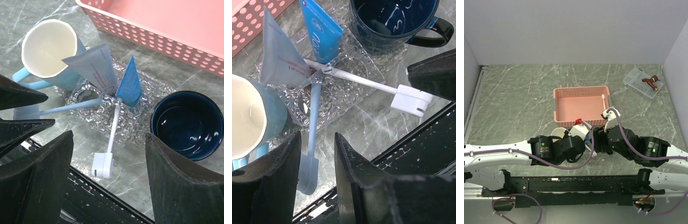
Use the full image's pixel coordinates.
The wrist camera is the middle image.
The bright blue toothpaste at [322, 30]: how far in front of the fingers, along the direction the hand points?
A. 14.6 cm
B. 65.5 cm
C. 6.9 cm
D. 31.0 cm
C.

what's the forward distance to the grey-blue toothpaste at [280, 58] from the fingertips along the gripper's axis
A. 5.5 cm
B. 12.1 cm
A.

Does the ray from the fingers go within 2 cm of the grey-blue toothpaste at [280, 58]?
A. No
B. Yes
A.

Is the pointing axis of your fingers within 2.3 cm of the bright blue toothpaste at [322, 30]?
A. No
B. Yes
A.

